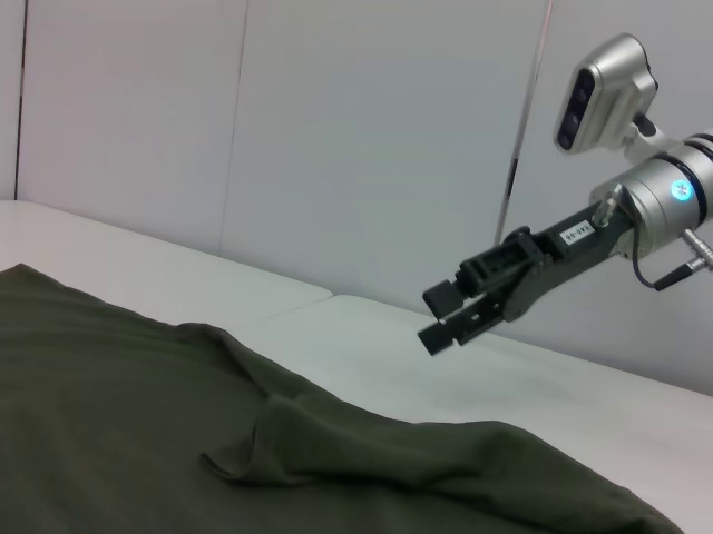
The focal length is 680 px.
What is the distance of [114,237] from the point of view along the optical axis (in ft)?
3.133

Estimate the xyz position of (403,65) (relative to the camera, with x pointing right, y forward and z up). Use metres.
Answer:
(0.065, 0.812, 0.247)

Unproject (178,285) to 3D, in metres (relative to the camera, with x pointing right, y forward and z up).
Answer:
(-0.195, 0.781, -0.016)

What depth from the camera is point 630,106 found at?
54.1 cm

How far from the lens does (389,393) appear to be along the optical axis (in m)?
0.568

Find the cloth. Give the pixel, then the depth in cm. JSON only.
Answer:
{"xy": [168, 423], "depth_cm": 44.7}

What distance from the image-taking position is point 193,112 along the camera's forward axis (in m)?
0.951

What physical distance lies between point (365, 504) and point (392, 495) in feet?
0.063

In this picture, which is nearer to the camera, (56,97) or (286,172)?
(286,172)

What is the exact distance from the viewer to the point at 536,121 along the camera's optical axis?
75.7 centimetres

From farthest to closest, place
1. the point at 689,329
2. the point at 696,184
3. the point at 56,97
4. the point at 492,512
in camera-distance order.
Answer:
the point at 56,97
the point at 689,329
the point at 696,184
the point at 492,512

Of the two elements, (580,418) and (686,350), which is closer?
(580,418)

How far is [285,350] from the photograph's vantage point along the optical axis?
2.053 ft

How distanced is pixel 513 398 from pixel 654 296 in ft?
0.792

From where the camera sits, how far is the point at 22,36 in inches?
41.29

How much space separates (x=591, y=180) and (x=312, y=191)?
34.4cm

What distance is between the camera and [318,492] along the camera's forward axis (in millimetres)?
391

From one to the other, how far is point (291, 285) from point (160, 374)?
14.29 inches
